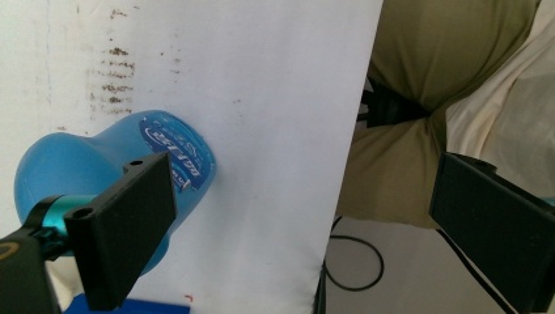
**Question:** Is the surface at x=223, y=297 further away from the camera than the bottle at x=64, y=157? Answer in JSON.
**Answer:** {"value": true}

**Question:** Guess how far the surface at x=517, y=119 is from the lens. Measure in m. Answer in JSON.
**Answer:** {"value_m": 0.328}

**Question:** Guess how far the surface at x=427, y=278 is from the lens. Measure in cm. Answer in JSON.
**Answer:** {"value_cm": 109.5}

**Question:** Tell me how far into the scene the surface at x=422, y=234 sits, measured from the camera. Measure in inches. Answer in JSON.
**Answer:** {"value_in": 41.4}

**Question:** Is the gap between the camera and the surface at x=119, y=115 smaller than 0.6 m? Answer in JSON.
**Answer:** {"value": true}

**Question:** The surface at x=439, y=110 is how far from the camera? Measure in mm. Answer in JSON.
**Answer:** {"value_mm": 451}

